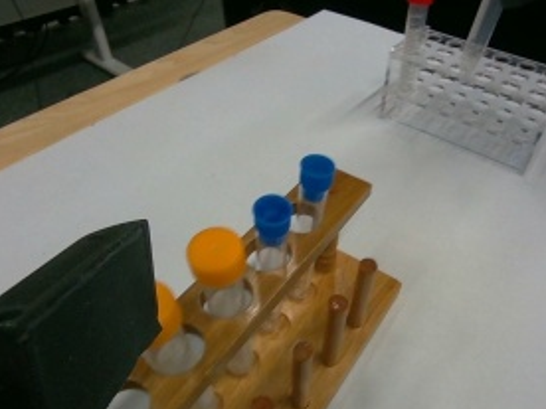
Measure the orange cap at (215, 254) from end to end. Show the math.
Physical size: about 2.1 cm
Edges: (215, 228), (215, 285)
Apparent size = 285 - 228 = 57 px
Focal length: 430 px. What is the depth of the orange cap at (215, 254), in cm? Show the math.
Distance from the camera = focal length * physical size / apparent size = 430 * 2.1 / 57 = 15.8 cm
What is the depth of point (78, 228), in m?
0.325
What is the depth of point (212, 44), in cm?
59.9
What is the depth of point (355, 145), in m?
0.418
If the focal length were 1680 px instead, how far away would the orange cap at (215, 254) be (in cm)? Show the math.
Distance from the camera = focal length * physical size / apparent size = 1680 * 2.1 / 57 = 61.9 cm
